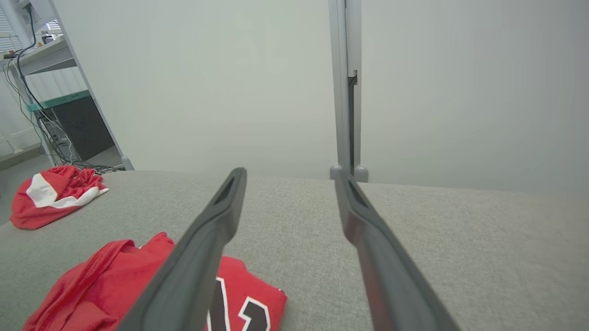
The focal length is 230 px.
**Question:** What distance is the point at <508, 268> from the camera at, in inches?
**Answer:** 7.7

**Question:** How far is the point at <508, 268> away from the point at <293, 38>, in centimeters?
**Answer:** 56.2

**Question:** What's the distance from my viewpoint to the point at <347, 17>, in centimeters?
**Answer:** 48.7

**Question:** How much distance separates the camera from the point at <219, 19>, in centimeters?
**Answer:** 57.6

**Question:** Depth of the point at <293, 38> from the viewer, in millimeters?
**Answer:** 538

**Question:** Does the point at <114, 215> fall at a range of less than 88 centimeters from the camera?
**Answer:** Yes

